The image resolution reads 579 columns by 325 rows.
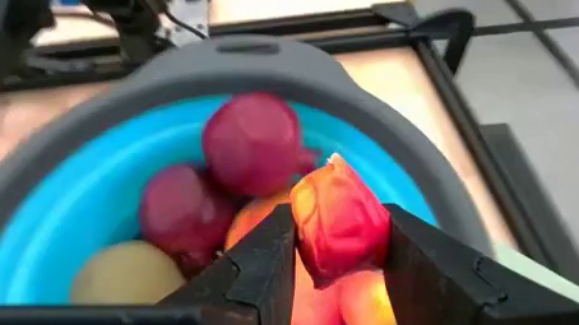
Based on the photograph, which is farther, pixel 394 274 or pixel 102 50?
pixel 102 50

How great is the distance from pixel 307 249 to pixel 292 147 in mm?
91

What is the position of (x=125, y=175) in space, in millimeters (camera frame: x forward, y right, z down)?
(203, -80, 6)

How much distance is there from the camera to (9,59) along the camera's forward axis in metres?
0.255

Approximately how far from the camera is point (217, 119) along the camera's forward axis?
0.596 ft

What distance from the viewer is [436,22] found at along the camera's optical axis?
54.8cm

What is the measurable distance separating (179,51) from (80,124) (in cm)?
5.9

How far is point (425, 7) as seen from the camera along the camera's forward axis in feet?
6.910

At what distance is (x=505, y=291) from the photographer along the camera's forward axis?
61 mm

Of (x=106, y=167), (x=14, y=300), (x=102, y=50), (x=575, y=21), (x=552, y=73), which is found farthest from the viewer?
(x=575, y=21)

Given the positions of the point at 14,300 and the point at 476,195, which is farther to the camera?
the point at 476,195

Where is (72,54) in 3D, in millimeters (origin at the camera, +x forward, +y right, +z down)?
(546, -289, -144)

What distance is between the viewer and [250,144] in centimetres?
17.4

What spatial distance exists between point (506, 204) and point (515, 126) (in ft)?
4.567

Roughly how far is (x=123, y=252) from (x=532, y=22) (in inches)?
92.97

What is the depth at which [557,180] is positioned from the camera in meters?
1.450

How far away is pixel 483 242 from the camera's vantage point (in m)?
0.146

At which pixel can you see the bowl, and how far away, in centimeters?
(38, 218), 17.8 centimeters
